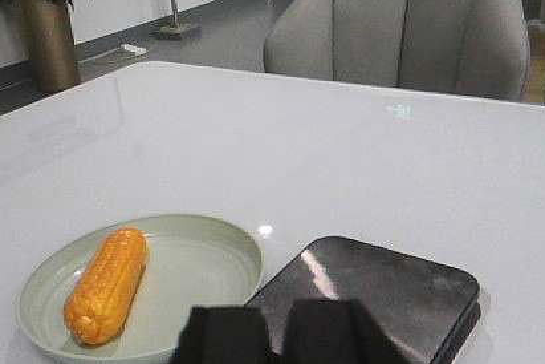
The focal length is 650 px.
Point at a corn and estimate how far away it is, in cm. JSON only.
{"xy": [108, 284], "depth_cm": 49.3}
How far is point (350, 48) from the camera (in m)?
1.25
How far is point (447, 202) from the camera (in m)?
0.64
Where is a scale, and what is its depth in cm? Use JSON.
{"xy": [385, 291], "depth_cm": 46.3}
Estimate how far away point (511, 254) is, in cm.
55.3
